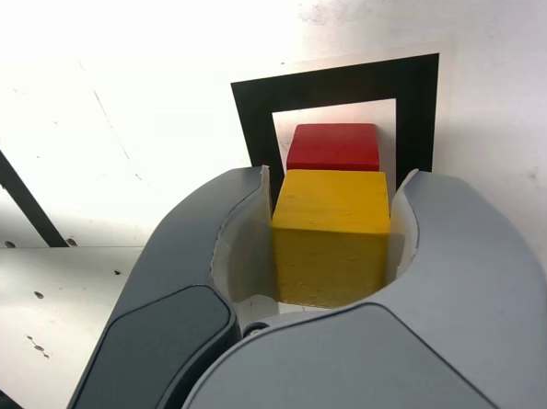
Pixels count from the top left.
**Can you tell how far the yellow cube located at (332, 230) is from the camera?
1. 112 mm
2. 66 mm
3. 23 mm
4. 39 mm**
1. 112 mm

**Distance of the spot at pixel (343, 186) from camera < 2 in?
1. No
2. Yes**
1. No

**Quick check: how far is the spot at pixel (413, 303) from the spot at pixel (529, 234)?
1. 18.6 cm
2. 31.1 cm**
1. 18.6 cm

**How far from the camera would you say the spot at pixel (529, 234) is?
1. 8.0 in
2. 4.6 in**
1. 8.0 in

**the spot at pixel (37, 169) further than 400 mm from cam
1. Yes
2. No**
2. No

